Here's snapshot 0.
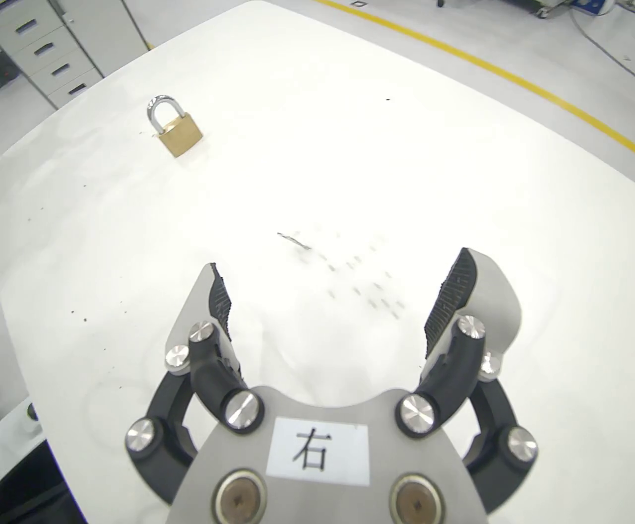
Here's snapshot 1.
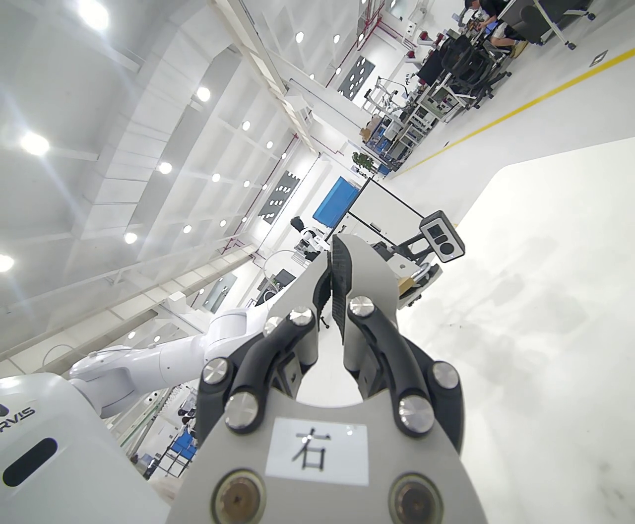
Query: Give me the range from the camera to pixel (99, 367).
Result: approximately 46.0 centimeters
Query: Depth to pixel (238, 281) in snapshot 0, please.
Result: approximately 20.7 centimeters
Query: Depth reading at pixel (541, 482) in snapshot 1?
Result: approximately 17.1 centimeters
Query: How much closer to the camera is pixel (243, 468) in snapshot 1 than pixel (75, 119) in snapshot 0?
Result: 28.8 centimeters
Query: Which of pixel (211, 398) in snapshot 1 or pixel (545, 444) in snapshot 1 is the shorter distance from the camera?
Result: pixel (211, 398) in snapshot 1
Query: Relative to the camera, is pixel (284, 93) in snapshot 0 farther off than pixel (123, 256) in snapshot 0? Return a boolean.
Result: true
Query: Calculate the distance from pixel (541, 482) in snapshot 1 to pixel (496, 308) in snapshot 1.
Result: approximately 21.5 centimeters
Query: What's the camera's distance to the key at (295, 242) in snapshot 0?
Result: approximately 21.6 centimeters
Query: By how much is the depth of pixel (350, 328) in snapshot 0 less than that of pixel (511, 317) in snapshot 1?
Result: 12.6 centimeters
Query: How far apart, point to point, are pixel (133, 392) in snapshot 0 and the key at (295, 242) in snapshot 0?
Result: approximately 18.3 centimeters
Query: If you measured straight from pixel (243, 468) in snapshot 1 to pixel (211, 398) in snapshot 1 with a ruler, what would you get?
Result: approximately 2.4 centimeters
